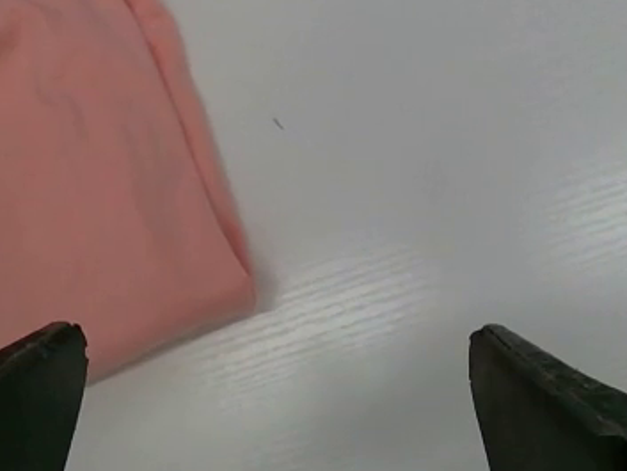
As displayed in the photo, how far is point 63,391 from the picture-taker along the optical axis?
0.13m

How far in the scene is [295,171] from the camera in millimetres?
337

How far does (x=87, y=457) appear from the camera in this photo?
33.0 centimetres

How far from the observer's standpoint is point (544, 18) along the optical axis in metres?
0.33

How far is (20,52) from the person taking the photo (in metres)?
0.32

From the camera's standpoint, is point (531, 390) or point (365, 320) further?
point (365, 320)

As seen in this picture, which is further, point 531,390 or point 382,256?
point 382,256

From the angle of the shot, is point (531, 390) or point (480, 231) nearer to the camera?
point (531, 390)

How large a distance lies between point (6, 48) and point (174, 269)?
0.429 feet

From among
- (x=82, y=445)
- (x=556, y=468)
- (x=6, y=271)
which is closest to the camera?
(x=556, y=468)

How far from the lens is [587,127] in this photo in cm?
32.2

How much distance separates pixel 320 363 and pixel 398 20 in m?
0.17

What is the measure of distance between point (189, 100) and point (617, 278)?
0.707 ft

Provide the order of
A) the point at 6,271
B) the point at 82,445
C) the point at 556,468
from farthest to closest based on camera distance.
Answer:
the point at 82,445 > the point at 6,271 > the point at 556,468

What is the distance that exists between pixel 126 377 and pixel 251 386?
0.06 meters

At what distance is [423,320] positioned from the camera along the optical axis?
31.8 centimetres

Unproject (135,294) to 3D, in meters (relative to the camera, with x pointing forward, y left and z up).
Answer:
(0.299, 0.077, -0.025)

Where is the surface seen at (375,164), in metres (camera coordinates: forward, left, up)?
(0.332, -0.029, 0.034)

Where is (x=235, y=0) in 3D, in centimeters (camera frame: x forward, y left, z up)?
(35.4, 4.0, 11.9)

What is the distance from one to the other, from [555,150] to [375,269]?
0.10 meters

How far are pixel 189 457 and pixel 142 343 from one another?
0.06 metres

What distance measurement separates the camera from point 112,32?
329 millimetres

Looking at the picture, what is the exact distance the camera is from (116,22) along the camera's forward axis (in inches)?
13.13
